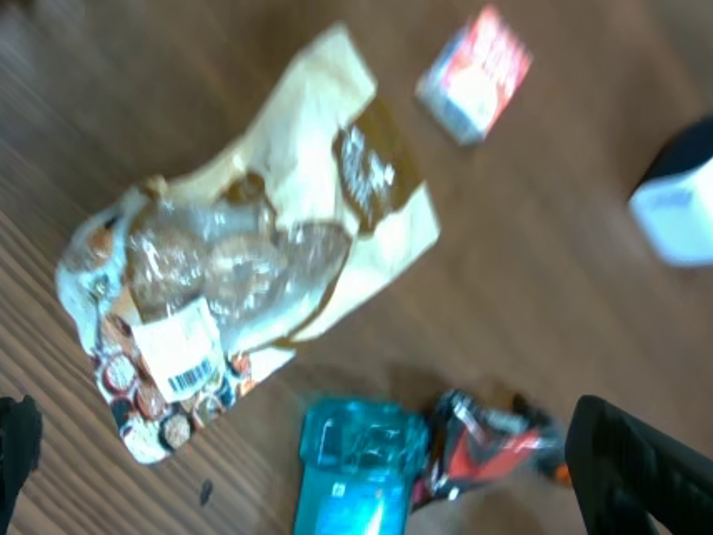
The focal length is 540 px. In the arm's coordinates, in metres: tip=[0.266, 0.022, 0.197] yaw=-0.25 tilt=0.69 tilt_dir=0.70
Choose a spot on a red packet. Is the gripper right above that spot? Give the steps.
Red packet: pixel (467, 87)
Spot straight below the gripper: (128, 335)
Gap right in the image ≈ 0.209 m
Gap up in the image ≈ 0.157 m
Image right, in the arm's axes = (cos(yaw), sin(yaw)) = (cos(-0.25), sin(-0.25)) = (0.969, -0.247)
Image up, in the arm's axes = (-sin(yaw), cos(yaw)) = (0.247, 0.969)
Move = gap right × image right + gap up × image up = 0.209 × (0.969, -0.247) + 0.157 × (0.247, 0.969) = (0.241, 0.101) m
Goal = tip + move = (0.266, 0.022) + (0.241, 0.101) = (0.507, 0.123) m
Length of the move = √(0.241² + 0.101²) = 0.261 m
Lined up (within 0.02 m)? 0.261 ≥ 0.02, so no
